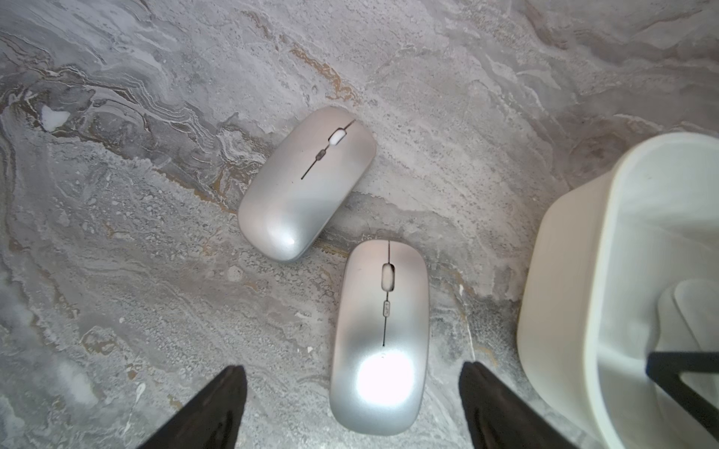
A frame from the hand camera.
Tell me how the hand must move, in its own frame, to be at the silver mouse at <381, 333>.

16 mm to the right, then 30 mm down, then 44 mm forward

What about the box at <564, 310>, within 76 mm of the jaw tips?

No

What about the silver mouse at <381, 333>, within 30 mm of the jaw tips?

No

